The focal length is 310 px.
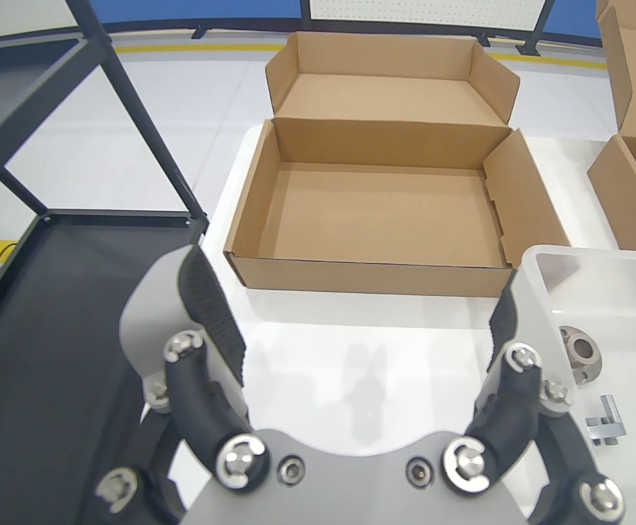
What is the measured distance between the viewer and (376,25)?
4.941ft

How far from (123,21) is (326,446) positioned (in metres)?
2.087

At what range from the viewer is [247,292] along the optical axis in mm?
324

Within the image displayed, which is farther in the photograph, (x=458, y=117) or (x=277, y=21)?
(x=277, y=21)

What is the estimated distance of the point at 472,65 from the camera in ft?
1.543

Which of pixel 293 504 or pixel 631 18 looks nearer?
pixel 293 504

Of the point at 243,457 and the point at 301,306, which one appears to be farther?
the point at 301,306

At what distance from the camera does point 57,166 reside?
4.204 ft

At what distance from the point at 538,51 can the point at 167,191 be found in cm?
228.8

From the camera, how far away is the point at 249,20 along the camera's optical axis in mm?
1509

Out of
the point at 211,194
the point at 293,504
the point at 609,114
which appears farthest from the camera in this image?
the point at 609,114

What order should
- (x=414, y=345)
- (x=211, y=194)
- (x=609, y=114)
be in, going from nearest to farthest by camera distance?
(x=414, y=345), (x=211, y=194), (x=609, y=114)

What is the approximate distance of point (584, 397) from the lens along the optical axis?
0.832 feet

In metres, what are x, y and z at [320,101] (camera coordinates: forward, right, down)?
(0.430, 0.003, -0.228)

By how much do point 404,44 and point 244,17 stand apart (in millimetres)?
1446

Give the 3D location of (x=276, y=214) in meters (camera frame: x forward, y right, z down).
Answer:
(0.379, -0.050, -0.058)

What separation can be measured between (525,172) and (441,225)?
108mm

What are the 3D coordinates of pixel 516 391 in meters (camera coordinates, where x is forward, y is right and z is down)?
(0.071, 0.048, 0.032)

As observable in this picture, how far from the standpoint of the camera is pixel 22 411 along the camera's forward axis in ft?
1.325

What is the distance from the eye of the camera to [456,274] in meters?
0.274

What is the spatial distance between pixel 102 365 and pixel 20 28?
202.4cm

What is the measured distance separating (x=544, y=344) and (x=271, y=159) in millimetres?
358

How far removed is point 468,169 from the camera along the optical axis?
0.410m
